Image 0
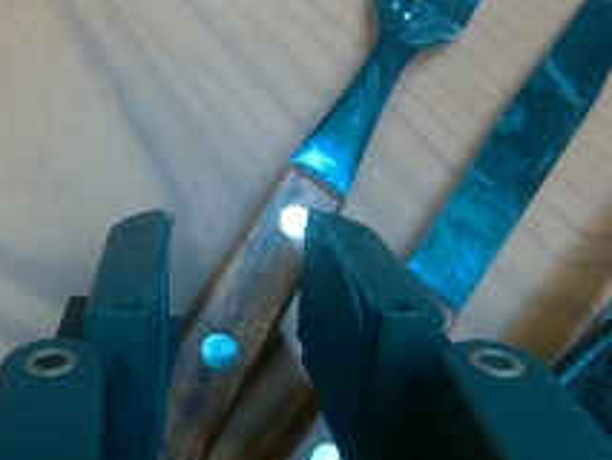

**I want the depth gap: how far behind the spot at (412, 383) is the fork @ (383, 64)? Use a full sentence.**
The additional distance from the camera to the fork @ (383, 64), beyond the spot at (412, 383), is 2.5 in.

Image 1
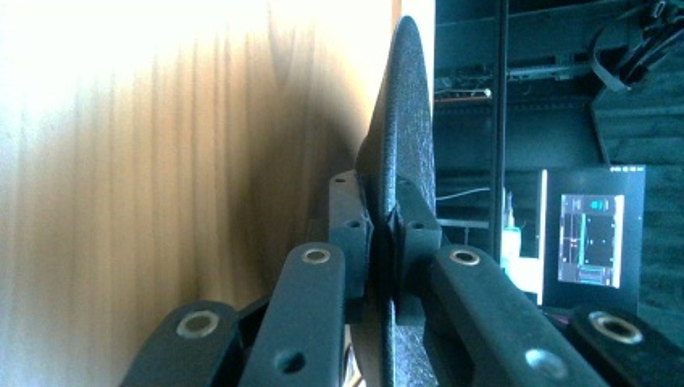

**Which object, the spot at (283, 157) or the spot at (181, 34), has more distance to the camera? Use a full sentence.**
From the camera's viewpoint, the farther of the spot at (283, 157) and the spot at (181, 34) is the spot at (283, 157).

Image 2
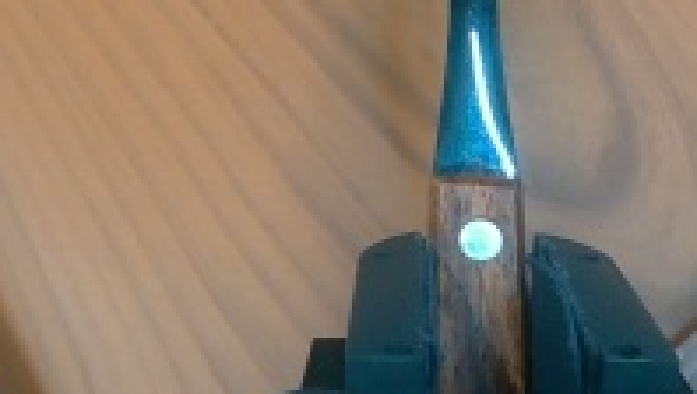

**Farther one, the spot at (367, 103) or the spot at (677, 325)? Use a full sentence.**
As for the spot at (367, 103) and the spot at (677, 325), the farther away is the spot at (367, 103).

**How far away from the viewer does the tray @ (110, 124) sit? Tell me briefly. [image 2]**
The camera is separated from the tray @ (110, 124) by 6.4 in.

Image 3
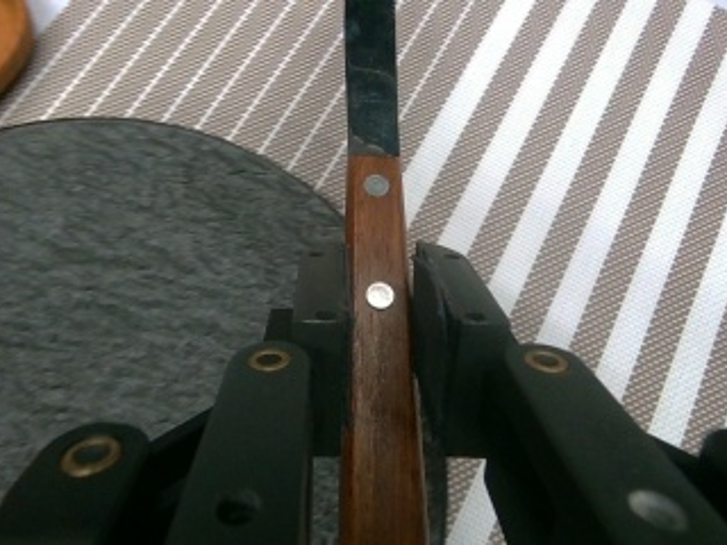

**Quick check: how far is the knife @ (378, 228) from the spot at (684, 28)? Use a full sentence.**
The 3D distance between the knife @ (378, 228) and the spot at (684, 28) comes to 7.6 in.

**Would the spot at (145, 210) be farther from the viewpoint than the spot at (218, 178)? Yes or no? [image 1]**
No.

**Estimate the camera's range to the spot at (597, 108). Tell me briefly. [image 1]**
The depth at the spot at (597, 108) is 69.7 in.

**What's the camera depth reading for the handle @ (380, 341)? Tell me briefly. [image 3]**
The depth of the handle @ (380, 341) is 3.6 in.

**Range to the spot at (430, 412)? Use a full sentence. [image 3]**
Looking through the camera, the spot at (430, 412) is about 3.3 in away.

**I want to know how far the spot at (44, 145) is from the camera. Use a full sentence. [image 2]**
The distance from the camera to the spot at (44, 145) is 6.4 in.

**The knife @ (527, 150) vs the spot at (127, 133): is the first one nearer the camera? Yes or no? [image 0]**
No.

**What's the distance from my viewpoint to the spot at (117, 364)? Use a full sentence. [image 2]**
The distance between the lens and the spot at (117, 364) is 5.6 in.

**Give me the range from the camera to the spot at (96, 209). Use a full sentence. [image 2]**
The distance from the camera to the spot at (96, 209) is 6.1 in.

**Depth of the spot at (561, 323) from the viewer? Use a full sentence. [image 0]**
The estimated depth of the spot at (561, 323) from the camera is 4.9 in.

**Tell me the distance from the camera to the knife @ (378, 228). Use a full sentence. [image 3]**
Along the camera's viewing axis, the knife @ (378, 228) is 4.2 in out.

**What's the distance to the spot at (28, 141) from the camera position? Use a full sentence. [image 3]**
The spot at (28, 141) has a depth from the camera of 5.9 in.

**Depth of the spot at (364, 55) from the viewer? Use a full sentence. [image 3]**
From where the picture was taken, the spot at (364, 55) is about 5.0 in away.

